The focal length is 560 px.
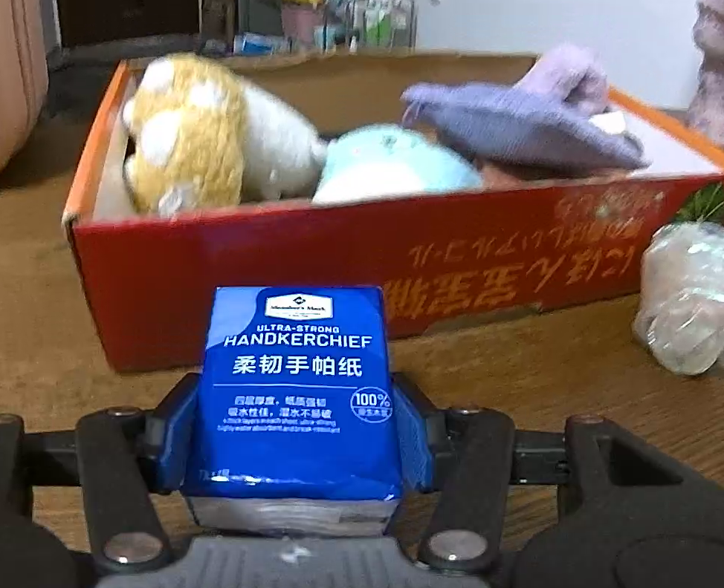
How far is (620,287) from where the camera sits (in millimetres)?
263

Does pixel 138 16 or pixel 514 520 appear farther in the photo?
pixel 138 16

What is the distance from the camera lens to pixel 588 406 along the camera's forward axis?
0.209 metres

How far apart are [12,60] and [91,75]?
85.8cm

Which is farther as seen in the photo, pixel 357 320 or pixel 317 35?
pixel 317 35

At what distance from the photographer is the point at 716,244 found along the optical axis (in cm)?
21.3

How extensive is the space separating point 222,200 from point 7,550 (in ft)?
0.678

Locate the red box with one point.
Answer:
(271,274)

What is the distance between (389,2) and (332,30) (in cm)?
32.4

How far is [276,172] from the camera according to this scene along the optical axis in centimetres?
30.4

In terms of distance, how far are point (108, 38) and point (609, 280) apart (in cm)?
473.9

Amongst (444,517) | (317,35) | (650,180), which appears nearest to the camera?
(444,517)

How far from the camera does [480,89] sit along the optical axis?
29.3 cm

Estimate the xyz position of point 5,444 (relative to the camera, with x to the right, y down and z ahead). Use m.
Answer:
(-0.059, 0.027, 0.078)

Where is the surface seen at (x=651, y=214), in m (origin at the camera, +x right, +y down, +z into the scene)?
(0.137, -0.034, 0.235)

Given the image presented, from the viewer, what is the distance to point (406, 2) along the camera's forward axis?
1.786 meters

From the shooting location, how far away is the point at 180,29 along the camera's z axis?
13.300 ft

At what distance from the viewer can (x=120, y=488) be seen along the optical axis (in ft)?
0.239
